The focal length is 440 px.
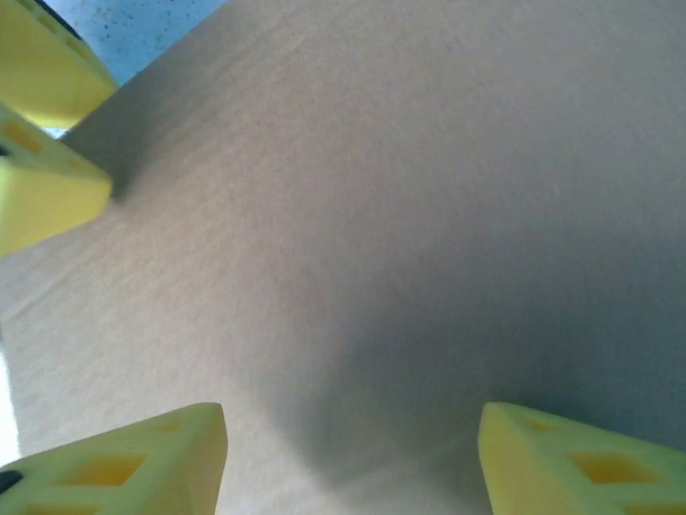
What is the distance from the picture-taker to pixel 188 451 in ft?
0.245

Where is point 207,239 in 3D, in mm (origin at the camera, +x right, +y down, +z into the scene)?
(-42, -6, 138)

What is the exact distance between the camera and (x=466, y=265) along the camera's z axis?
0.111 metres

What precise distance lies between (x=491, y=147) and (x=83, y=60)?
0.542 ft

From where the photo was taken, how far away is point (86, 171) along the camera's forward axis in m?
0.131

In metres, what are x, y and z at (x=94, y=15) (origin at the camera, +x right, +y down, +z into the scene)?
(-0.134, -0.130, 0.236)

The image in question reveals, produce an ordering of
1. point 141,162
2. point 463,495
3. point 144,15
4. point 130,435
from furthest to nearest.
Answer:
point 144,15 → point 141,162 → point 463,495 → point 130,435

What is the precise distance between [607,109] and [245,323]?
110 mm

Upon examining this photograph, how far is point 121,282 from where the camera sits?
0.481ft

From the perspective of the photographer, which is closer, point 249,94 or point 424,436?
point 424,436

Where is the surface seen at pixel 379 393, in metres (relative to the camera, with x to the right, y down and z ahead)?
(0.009, 0.035, 0.114)

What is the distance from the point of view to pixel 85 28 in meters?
0.238

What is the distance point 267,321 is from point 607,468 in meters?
0.087

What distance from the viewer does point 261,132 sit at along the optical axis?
136 millimetres

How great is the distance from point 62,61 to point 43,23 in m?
0.018

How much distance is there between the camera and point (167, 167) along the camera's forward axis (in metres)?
0.146

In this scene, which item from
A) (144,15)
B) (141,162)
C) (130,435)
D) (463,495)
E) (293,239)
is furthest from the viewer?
(144,15)

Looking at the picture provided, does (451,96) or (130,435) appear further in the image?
(451,96)

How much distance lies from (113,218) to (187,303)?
0.043m

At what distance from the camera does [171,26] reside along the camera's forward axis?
0.222 m

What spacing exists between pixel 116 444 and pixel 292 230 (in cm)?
7.2

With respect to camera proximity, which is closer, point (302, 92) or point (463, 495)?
point (463, 495)

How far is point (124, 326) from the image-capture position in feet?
0.471
